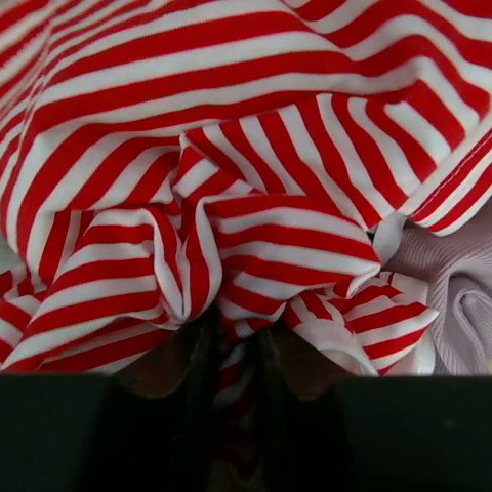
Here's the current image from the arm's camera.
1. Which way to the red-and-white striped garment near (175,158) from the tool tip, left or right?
Hmm, left.
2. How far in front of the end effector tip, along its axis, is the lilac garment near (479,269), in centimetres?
0.9 cm.
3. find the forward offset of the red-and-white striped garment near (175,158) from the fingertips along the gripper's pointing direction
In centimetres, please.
Around 1.2 cm forward.
